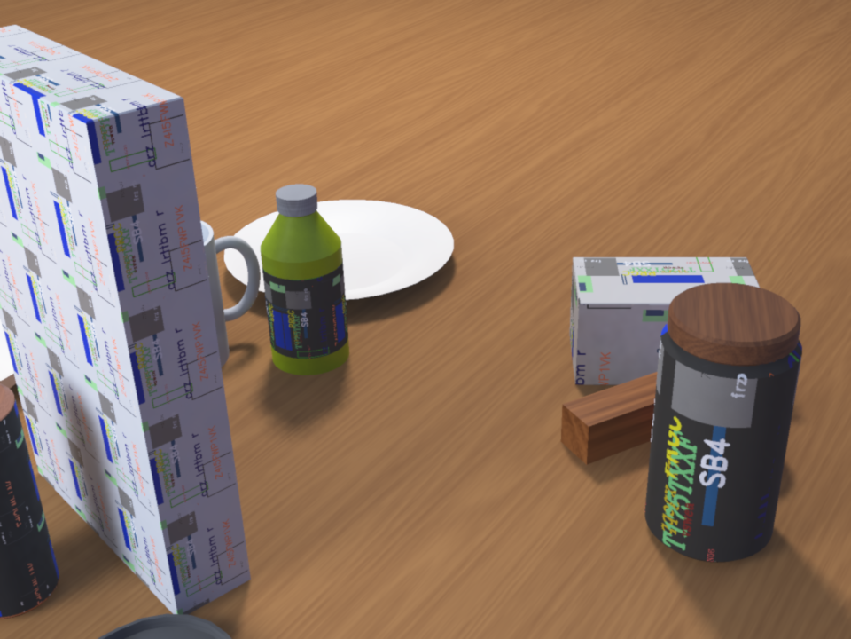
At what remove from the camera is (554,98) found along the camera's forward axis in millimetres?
1405

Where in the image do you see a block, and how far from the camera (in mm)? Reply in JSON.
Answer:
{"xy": [610, 420], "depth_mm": 734}

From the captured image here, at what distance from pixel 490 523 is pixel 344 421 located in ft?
0.500

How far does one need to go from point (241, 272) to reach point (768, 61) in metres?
0.895

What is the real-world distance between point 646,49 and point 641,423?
0.968m

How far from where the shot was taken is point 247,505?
0.715 metres

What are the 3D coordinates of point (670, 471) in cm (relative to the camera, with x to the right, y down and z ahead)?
(14.1, 8.8, 63.7)

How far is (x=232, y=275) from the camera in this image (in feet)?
3.281

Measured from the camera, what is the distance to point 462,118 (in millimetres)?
1351

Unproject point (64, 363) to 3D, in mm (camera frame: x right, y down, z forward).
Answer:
(-204, 25, 623)

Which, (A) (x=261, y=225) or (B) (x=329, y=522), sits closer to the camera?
(B) (x=329, y=522)

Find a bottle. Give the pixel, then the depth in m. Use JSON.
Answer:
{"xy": [304, 286], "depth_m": 0.812}

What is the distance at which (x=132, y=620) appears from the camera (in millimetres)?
628

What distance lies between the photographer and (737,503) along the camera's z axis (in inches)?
24.69

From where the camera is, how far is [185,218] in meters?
0.533

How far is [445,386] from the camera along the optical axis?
83.1cm

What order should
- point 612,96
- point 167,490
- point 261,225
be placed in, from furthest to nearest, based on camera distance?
point 612,96, point 261,225, point 167,490

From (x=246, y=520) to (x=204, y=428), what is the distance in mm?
133

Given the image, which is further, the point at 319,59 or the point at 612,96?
the point at 319,59
